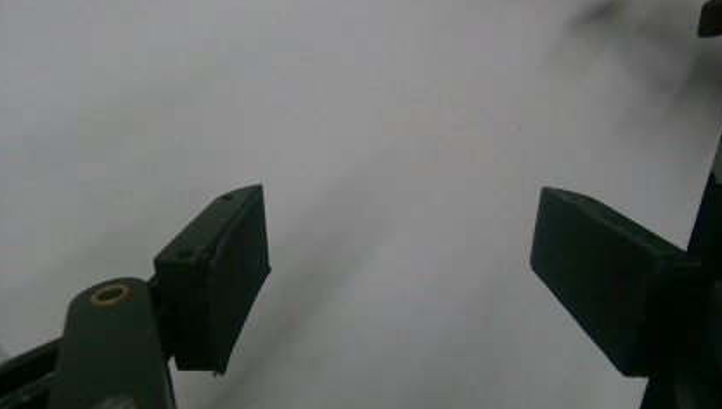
Depth to pixel x=343, y=385, please. Answer in mm. A rough figure will do.

138 mm

What's the range from the camera to pixel x=549, y=61? Answer in mm. A rough figure will do.

245 mm

How do pixel x=508, y=77 and pixel x=551, y=259 compare, which is closer to the camera?

Pixel x=551, y=259

Given pixel x=613, y=54 and pixel x=653, y=288, return the one farther from the camera.

Pixel x=613, y=54

